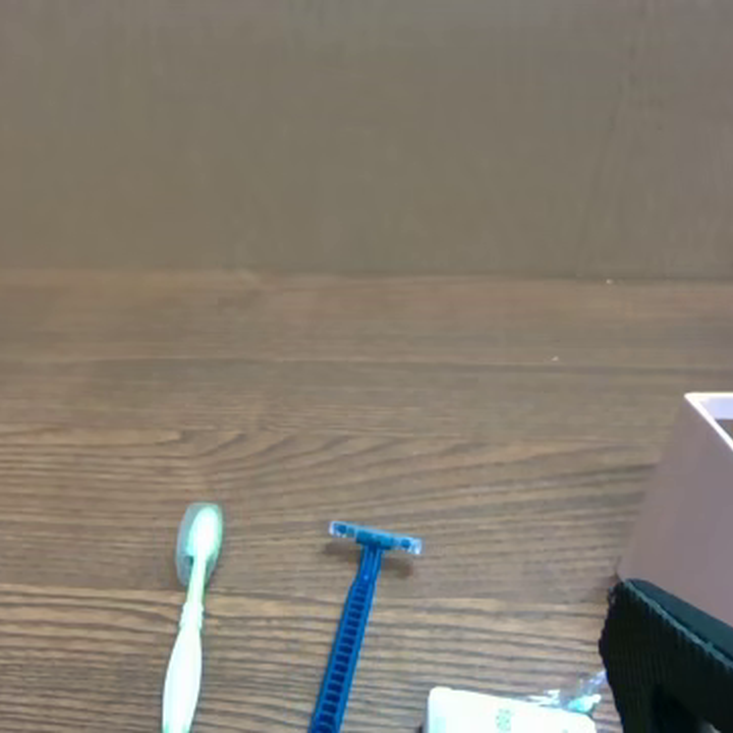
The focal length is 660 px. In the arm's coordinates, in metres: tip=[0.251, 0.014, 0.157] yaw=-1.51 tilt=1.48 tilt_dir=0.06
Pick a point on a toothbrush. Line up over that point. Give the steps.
Toothbrush: pixel (190, 609)
Spot straight below the gripper: below the image
Gap right in the image ~ -0.037 m
Gap up in the image ~ 0.118 m
Image right, in the arm's axes = (cos(yaw), sin(yaw)) = (cos(-1.51), sin(-1.51)) = (0.061, -0.998)
Image up, in the arm's axes = (-sin(yaw), cos(yaw)) = (0.998, 0.061)
Move = gap right * image right + gap up * image up = -0.037 * (0.061, -0.998) + 0.118 * (0.998, 0.061) = (0.116, 0.044) m
Target = tip + move = (0.251, 0.014) + (0.116, 0.044) = (0.367, 0.058) m
Length of the move = sqrt(0.116**2 + 0.044**2) = 0.124 m
Lined up already (within 0.02 m)? 0.124 >= 0.02, so no
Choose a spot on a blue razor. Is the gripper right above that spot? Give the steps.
Blue razor: pixel (357, 609)
Spot straight below the gripper: below the image
Gap right in the image ~ 0.034 m
Gap up in the image ~ 0.126 m
Image right, in the arm's axes = (cos(yaw), sin(yaw)) = (cos(-1.51), sin(-1.51)) = (0.061, -0.998)
Image up, in the arm's axes = (-sin(yaw), cos(yaw)) = (0.998, 0.061)
Move = gap right * image right + gap up * image up = 0.034 * (0.061, -0.998) + 0.126 * (0.998, 0.061) = (0.128, -0.026) m
Target = tip + move = (0.251, 0.014) + (0.128, -0.026) = (0.379, -0.012) m
Length of the move = sqrt(0.128**2 + (-0.026)**2) = 0.131 m
Lined up (within 0.02 m)? 0.131 >= 0.02, so no
